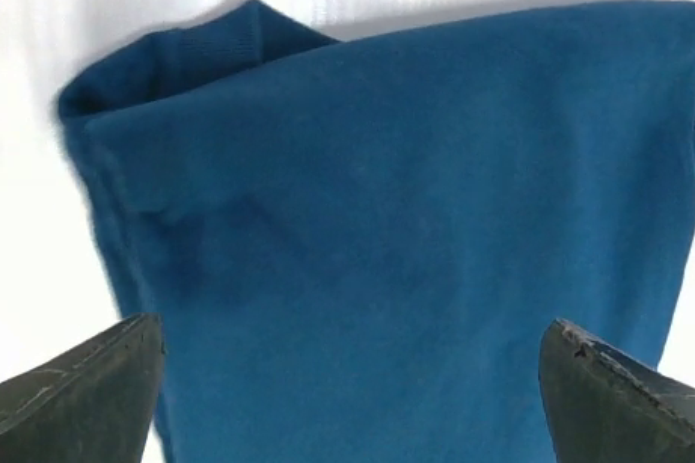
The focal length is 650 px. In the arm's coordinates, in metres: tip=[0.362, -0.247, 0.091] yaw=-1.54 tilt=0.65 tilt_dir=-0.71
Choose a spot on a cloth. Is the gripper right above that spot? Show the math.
Cloth: at (383, 198)
Spot straight below the gripper: (258, 250)
Error right in the picture ≈ 0.040 m
Error up in the picture ≈ 0.013 m
Picture right, in the arm's axes = (cos(yaw), sin(yaw)) = (cos(-1.54), sin(-1.54)) = (0.031, -1.000)
Picture up, in the arm's axes = (-sin(yaw), cos(yaw)) = (1.000, 0.031)
Move = error right × picture right + error up × picture up = 0.040 × (0.031, -1.000) + 0.013 × (1.000, 0.031) = (0.014, -0.040) m
Goal = tip + move = (0.362, -0.247) + (0.014, -0.040) = (0.376, -0.287) m
Distance to move = √(0.014² + (-0.040)²) = 0.042 m
Lined up (within 0.02 m)? 0.042 ≥ 0.02, so no
